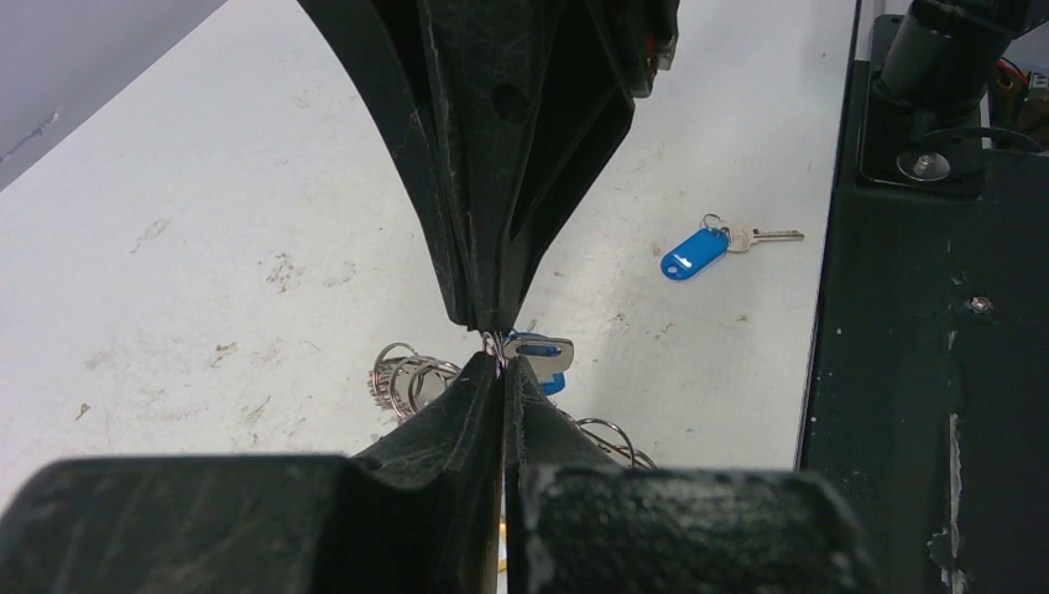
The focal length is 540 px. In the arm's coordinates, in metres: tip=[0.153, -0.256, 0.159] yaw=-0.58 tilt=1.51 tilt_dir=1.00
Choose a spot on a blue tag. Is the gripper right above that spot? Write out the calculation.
Blue tag: pixel (704, 246)
Going straight down, the gripper lands at: (553, 508)
Error right in the image ≈ 0.100 m
Error up in the image ≈ 0.155 m
Image right, in the arm's axes = (cos(yaw), sin(yaw)) = (cos(-0.58), sin(-0.58)) = (0.836, -0.548)
Image up, in the arm's axes = (-sin(yaw), cos(yaw)) = (0.548, 0.836)
Move = error right × image right + error up × image up = 0.100 × (0.836, -0.548) + 0.155 × (0.548, 0.836) = (0.169, 0.075) m
New position = tip + move = (0.153, -0.256) + (0.169, 0.075) = (0.322, -0.181) m
Length of the move = √(0.169² + 0.075²) = 0.185 m
Lined up (within 0.02 m)? 0.185 ≥ 0.02, so no
